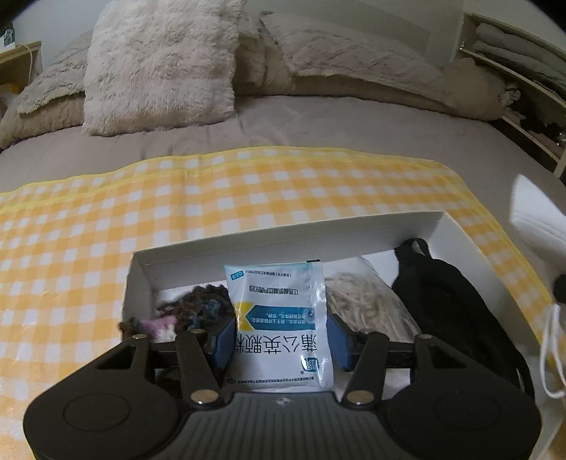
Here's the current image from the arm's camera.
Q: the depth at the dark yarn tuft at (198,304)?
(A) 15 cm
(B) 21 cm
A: A
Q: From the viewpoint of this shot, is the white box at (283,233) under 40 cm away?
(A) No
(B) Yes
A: B
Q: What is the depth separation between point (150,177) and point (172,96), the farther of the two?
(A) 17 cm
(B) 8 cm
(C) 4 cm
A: B
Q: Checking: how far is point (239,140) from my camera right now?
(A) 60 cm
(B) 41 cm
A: B
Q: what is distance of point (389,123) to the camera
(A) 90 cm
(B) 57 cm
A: B
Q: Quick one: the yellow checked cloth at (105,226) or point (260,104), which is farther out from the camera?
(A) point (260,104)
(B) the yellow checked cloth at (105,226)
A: A
